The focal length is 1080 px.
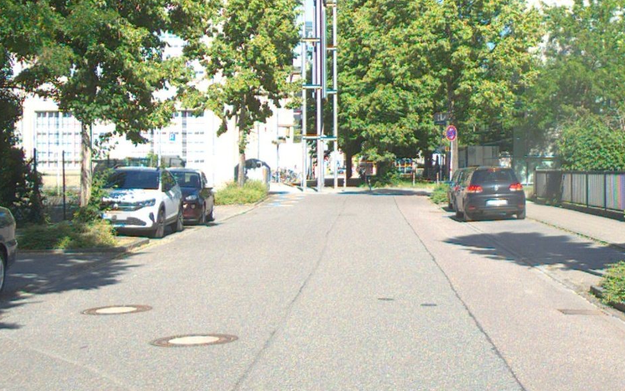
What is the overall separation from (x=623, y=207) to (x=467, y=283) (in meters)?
15.2

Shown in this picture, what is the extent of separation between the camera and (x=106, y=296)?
1336 cm

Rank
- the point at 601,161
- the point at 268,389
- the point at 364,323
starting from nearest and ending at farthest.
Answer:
the point at 268,389
the point at 364,323
the point at 601,161

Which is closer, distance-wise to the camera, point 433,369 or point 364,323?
point 433,369

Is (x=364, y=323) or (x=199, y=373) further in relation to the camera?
(x=364, y=323)

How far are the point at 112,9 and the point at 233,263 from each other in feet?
18.3

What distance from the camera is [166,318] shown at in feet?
36.6

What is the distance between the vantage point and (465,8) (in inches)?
1731

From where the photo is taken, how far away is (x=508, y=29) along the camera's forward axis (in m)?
45.1

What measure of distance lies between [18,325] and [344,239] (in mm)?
11631

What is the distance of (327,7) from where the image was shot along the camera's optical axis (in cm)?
7392

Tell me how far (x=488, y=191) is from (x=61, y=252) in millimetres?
13739

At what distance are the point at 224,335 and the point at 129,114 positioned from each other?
13329 millimetres

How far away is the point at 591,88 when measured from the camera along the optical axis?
6039 cm

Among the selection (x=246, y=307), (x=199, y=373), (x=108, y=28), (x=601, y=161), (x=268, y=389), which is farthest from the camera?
(x=601, y=161)

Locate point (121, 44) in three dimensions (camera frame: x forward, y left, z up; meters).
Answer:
(21.14, 3.67, 2.78)

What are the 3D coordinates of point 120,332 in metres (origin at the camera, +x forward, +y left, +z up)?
(10.32, 1.79, -1.22)

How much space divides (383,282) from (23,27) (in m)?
8.18

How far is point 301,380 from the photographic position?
25.4 ft

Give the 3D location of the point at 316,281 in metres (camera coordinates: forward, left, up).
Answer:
(14.26, -0.06, -1.08)

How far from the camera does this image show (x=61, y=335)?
10.3m

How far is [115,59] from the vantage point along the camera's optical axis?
21.2 metres

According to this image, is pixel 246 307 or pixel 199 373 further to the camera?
pixel 246 307
